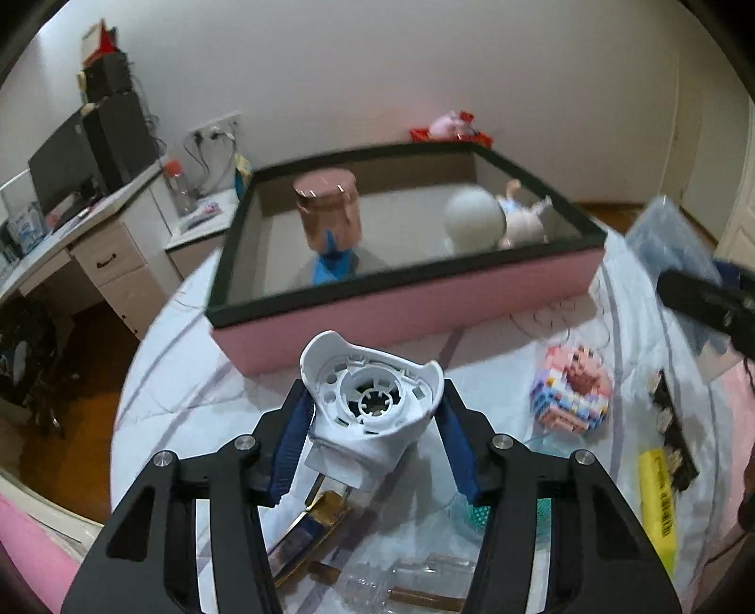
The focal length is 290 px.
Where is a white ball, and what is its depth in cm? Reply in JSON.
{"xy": [474, 220], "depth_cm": 16.8}
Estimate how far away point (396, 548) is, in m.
0.101
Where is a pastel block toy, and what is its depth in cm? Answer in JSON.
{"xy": [571, 397], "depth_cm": 12.3}
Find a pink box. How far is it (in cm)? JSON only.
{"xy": [425, 302], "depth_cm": 16.3}
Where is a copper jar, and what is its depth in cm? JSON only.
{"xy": [328, 215], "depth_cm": 19.6}
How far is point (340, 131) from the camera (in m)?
1.102
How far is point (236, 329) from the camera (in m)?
0.146
